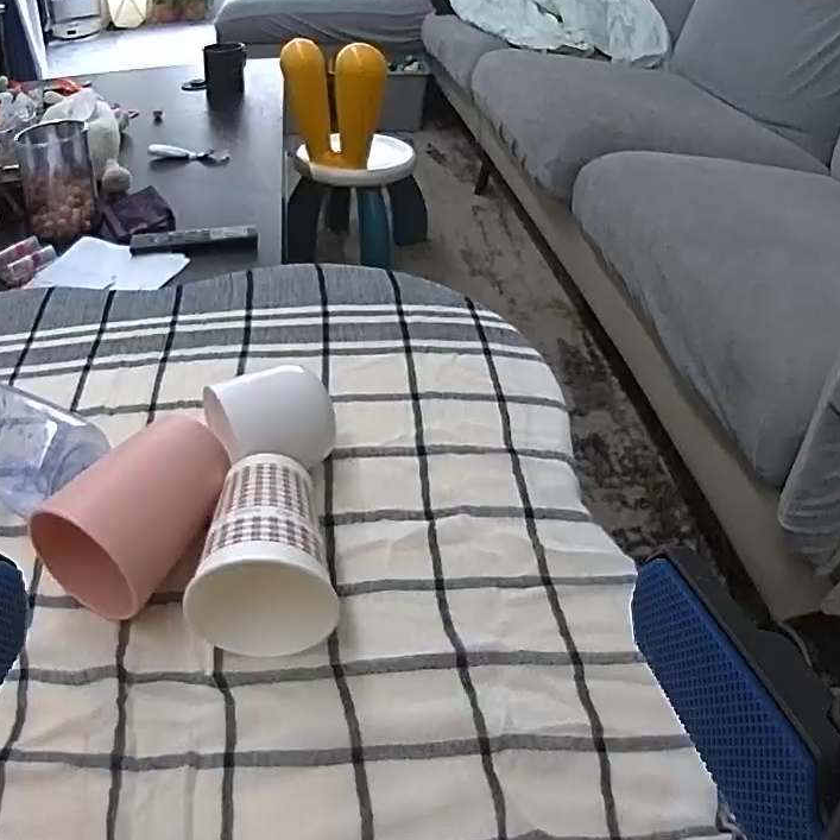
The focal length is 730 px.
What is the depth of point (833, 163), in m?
1.183
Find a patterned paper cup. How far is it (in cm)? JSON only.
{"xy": [266, 553], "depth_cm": 31.7}
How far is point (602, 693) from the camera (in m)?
0.315
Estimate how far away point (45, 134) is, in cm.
87.3
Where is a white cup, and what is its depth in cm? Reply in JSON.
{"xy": [272, 416], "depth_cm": 40.8}
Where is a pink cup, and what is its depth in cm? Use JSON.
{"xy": [130, 517], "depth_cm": 34.2}
